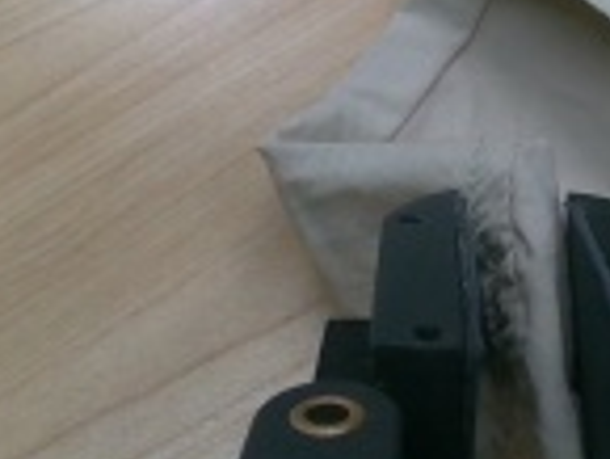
Point (326, 280) is at a depth of 5.0 inches.
Point (111, 31) appears at a camera distance of 6.5 inches.
In camera coordinates, point (90, 452) has a depth of 5.0 inches.
Between point (170, 14) and point (481, 82), the distance is 2.3 inches.
The straight-line distance between point (326, 280) and point (111, 31) is 2.7 inches.
Along the camera's viewing axis, point (418, 65) is 5.6 inches out.
